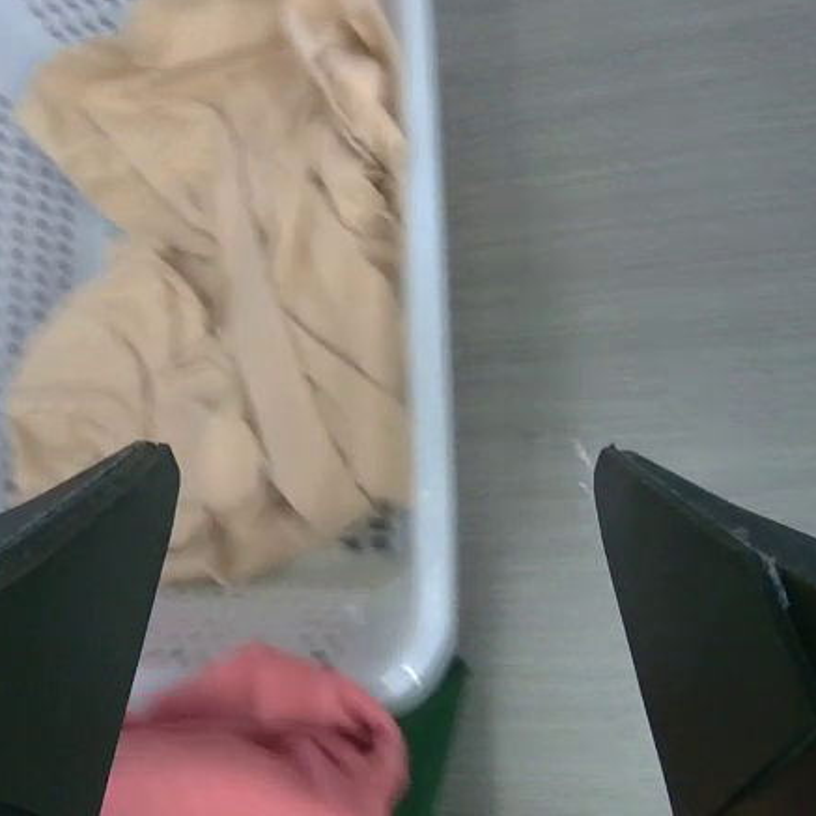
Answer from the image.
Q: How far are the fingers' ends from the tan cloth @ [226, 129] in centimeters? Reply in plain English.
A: About 30.2 centimetres from the tan cloth @ [226, 129].
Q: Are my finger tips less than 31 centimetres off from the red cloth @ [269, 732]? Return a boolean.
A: True
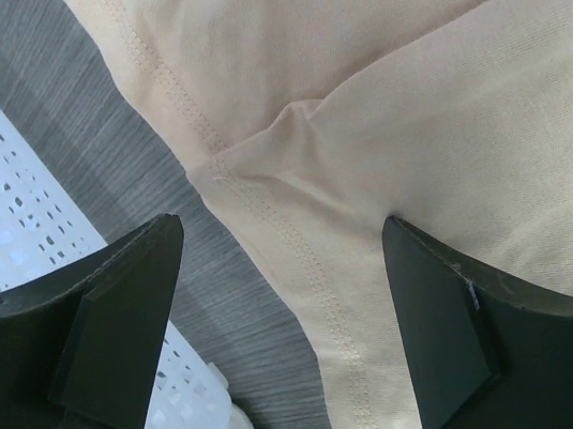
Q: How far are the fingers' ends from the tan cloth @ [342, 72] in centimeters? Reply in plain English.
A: About 5.7 centimetres from the tan cloth.
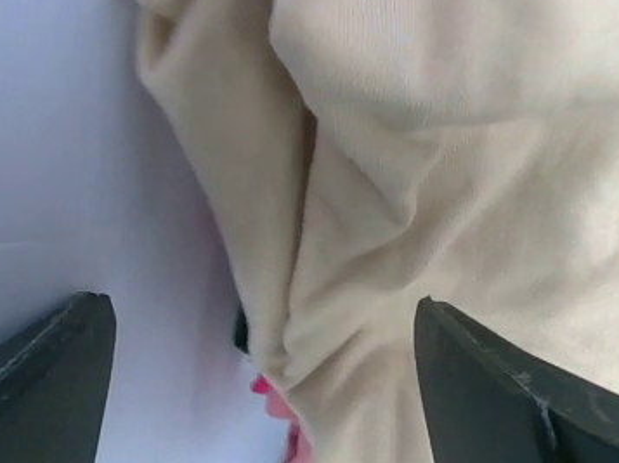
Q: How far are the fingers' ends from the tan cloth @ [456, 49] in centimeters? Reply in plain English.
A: About 6.9 centimetres from the tan cloth.
